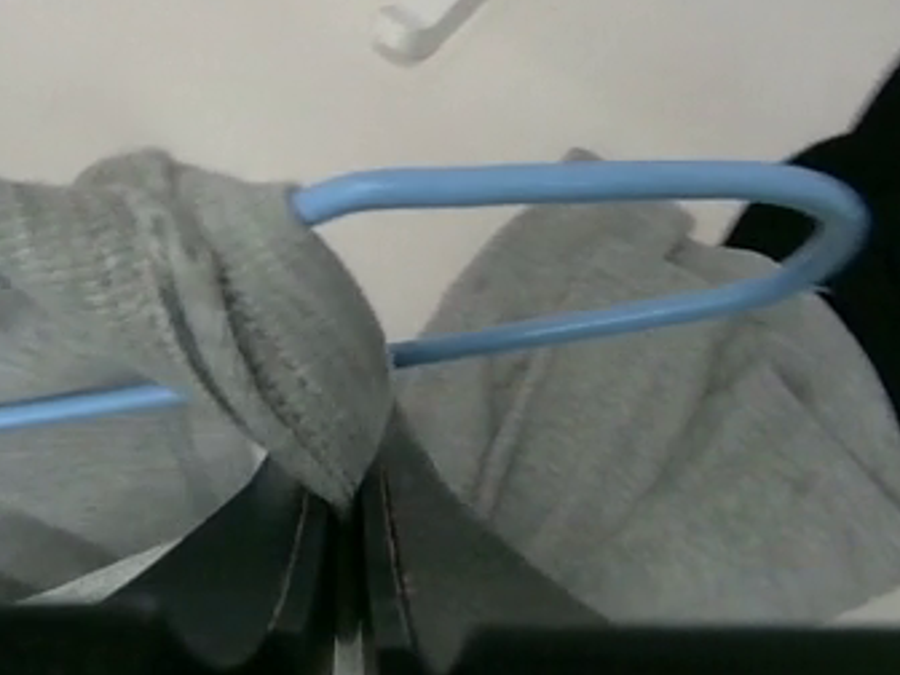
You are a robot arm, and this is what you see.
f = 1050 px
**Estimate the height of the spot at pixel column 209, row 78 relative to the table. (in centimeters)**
It's 0.0 cm up.

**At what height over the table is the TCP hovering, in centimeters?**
The drop is 32.0 cm.

